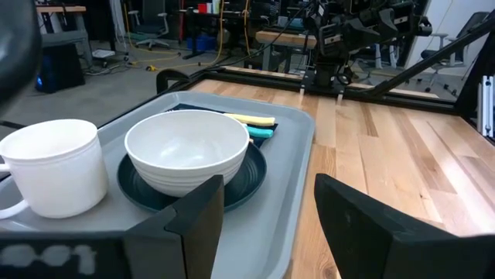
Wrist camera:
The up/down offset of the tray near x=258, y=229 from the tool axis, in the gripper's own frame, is 139 mm down.
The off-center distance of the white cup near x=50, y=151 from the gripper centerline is 214 mm to the left.
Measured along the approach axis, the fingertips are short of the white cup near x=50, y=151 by 138 mm.
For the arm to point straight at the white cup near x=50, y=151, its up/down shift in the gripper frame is 41 mm down.
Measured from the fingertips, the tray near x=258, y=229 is 199 mm away.
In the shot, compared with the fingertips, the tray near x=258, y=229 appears lower.
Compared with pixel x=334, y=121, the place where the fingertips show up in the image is lower.
